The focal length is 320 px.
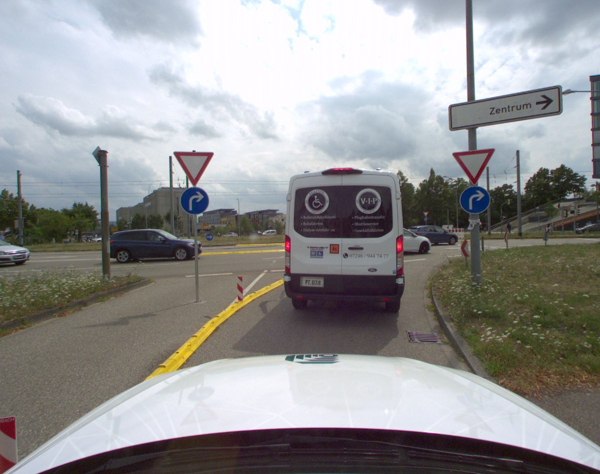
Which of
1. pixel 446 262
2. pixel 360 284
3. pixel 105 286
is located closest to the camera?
pixel 360 284

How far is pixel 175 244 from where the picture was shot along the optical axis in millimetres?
15936

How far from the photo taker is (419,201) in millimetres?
61623

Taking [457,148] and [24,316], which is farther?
[457,148]

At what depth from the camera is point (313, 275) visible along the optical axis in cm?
526

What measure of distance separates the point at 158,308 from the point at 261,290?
228cm

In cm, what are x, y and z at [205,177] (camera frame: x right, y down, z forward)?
(-216, -136, 746)

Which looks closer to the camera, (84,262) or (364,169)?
(364,169)

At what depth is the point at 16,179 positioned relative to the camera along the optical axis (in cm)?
3680

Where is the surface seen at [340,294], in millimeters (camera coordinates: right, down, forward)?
(655, 894, 5160)

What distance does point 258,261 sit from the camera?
14988mm

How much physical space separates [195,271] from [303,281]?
7.95m

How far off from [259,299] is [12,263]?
16394 mm

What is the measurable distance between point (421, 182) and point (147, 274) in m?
58.2

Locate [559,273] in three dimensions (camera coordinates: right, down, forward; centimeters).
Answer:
(674, 93, 826)

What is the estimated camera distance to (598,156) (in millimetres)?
59518

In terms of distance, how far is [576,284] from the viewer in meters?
6.99

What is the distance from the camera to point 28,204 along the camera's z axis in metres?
63.4

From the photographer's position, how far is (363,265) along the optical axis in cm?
510

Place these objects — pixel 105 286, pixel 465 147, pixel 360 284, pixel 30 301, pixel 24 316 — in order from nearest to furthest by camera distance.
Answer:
pixel 360 284
pixel 24 316
pixel 30 301
pixel 465 147
pixel 105 286

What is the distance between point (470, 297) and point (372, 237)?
1980 millimetres

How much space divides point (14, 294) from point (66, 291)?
0.92 metres

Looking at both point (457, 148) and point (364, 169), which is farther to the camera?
point (457, 148)
